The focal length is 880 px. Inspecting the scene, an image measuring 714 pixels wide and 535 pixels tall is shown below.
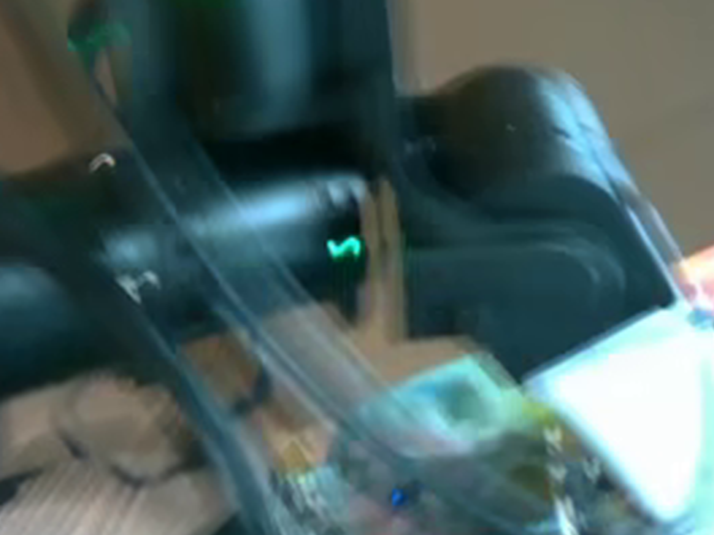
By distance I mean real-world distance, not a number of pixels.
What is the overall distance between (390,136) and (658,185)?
2.325 ft

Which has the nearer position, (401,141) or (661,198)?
(401,141)

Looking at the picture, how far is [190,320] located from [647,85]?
0.711 m

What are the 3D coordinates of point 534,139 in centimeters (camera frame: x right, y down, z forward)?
(4.6, -3.3, 22.0)

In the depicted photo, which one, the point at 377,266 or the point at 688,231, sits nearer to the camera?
the point at 377,266

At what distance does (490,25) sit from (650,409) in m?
0.631

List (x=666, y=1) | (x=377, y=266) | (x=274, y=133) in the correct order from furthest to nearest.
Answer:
(x=666, y=1), (x=377, y=266), (x=274, y=133)

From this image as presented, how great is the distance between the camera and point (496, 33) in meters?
0.820

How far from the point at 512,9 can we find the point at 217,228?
0.664m

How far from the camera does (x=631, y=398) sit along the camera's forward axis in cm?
24.7

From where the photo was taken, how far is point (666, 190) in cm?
86.0

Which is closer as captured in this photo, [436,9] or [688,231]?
[436,9]

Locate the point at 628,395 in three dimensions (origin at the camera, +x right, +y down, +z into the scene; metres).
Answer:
(0.078, 0.037, 0.246)

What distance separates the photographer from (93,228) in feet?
0.690

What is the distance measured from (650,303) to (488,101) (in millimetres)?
71

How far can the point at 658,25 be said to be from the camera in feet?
2.623

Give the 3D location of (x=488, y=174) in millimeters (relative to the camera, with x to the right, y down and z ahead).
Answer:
(33, -23, 214)

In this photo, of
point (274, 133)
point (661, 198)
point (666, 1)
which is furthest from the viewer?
point (661, 198)

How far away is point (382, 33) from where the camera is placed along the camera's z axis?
20.5 centimetres

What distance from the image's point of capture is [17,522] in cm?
60.8

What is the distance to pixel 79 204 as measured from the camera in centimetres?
21.2

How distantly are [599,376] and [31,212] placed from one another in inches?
5.97

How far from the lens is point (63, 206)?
0.211 meters
